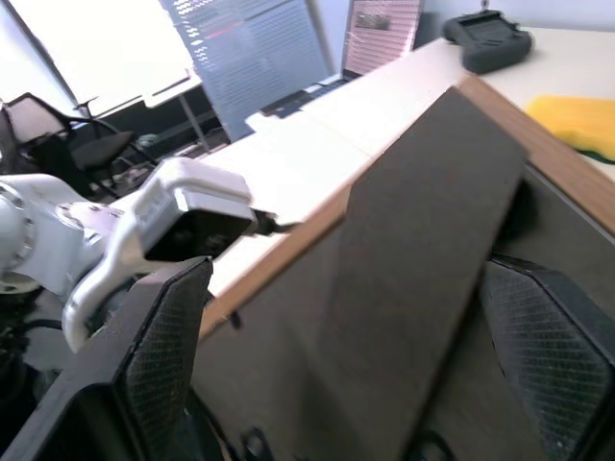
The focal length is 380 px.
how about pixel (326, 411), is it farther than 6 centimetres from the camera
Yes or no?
Yes.
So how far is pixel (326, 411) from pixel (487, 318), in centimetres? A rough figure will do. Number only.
6
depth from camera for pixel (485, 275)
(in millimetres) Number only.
105
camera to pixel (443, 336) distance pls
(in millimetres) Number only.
102
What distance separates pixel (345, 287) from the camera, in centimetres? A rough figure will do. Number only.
13
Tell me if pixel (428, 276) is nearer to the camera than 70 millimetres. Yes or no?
No.
